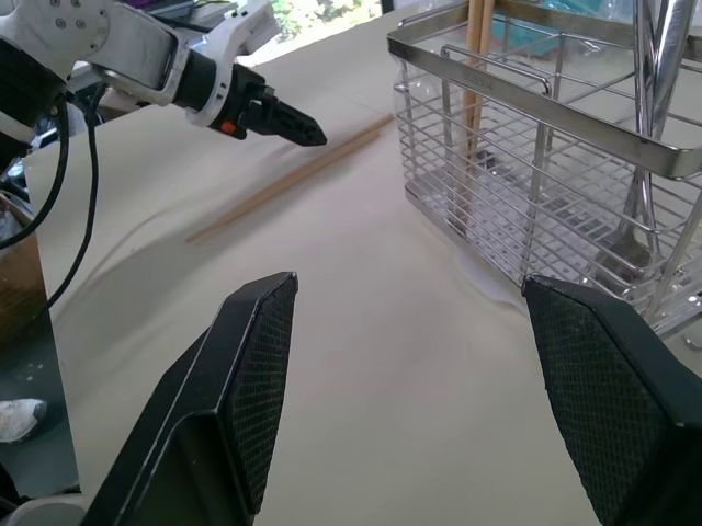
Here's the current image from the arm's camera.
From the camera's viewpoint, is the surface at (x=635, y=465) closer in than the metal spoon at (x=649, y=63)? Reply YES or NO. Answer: YES.
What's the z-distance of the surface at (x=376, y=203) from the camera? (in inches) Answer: 15.1 in.
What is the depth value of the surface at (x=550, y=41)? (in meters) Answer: 0.274 m.
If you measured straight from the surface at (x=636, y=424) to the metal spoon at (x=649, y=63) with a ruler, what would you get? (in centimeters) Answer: 20.7 cm.
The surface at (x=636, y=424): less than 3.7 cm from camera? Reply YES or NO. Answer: NO.
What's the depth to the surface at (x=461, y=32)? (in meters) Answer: 0.295 m.
